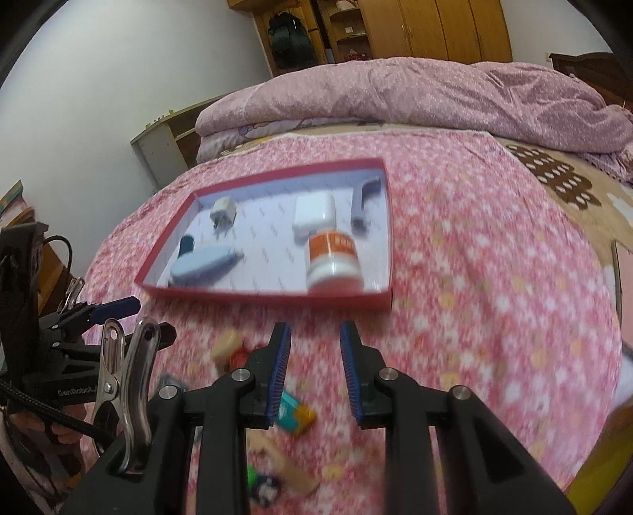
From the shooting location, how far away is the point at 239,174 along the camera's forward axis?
0.43 m

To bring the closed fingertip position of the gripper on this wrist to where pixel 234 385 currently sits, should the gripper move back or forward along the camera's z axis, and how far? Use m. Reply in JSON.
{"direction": "back", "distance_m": 0.058}

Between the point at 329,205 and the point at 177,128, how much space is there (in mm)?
1494

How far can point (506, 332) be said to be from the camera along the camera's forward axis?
12.0 centimetres

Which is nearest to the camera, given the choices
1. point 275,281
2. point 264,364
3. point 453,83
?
point 264,364

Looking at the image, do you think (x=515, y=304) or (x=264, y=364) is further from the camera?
(x=515, y=304)

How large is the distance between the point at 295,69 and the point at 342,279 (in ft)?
11.02

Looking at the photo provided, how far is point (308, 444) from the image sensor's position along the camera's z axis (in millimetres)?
131

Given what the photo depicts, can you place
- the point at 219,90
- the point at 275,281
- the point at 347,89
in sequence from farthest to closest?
the point at 219,90 → the point at 347,89 → the point at 275,281

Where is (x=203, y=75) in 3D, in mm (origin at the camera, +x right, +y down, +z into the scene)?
(-1045, -1760, 1540)

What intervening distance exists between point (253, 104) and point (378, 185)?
67.8 centimetres

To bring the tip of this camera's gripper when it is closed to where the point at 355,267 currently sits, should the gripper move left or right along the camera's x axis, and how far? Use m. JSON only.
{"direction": "right", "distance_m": 0.025}

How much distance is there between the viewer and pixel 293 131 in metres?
0.68

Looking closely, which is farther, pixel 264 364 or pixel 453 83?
pixel 453 83

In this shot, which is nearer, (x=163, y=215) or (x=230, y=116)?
(x=163, y=215)

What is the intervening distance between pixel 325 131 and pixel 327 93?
0.13 m

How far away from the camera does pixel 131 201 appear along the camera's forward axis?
123.1cm

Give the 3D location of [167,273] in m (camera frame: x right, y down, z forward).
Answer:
(-0.191, 0.008, 0.269)

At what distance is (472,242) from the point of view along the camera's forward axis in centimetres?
16.9

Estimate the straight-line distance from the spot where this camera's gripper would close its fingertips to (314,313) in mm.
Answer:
59

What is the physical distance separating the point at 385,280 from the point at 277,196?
181 mm

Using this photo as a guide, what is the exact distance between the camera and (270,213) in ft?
0.92

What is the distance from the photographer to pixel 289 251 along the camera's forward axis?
23.3cm

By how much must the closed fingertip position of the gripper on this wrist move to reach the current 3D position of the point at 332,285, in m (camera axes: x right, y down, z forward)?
(0.009, -0.024, 0.030)

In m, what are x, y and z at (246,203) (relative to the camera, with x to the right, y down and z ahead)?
(-0.093, -0.085, 0.308)

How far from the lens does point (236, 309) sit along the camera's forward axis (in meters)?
0.21

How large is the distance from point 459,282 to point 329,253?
0.344 feet
